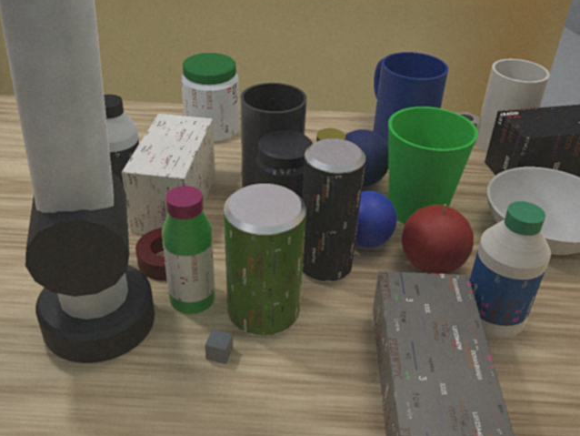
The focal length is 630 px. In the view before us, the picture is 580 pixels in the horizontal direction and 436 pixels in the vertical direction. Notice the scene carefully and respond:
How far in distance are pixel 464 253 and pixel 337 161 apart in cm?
15.9

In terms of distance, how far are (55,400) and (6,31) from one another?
0.280 m

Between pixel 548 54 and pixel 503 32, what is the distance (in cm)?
10.0

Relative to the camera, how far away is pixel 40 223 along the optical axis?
1.482 feet

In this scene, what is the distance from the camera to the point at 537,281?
1.747ft

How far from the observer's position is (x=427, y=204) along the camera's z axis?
2.183 feet

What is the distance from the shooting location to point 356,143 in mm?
706

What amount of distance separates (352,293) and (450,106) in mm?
749

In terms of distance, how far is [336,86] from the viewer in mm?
1230

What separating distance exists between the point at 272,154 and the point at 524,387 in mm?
306

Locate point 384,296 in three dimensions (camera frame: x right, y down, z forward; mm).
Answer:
(79, 66, 534)

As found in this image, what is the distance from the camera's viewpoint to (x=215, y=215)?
695 millimetres

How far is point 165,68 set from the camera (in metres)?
1.223

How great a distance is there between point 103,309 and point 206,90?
34.0 cm

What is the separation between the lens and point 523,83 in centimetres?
75.2

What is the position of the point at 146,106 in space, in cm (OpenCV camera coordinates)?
(-20.1, -15.7, 88.9)

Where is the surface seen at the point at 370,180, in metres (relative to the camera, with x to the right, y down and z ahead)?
(0.091, -0.042, 0.717)

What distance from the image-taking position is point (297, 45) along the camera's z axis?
118.3 cm
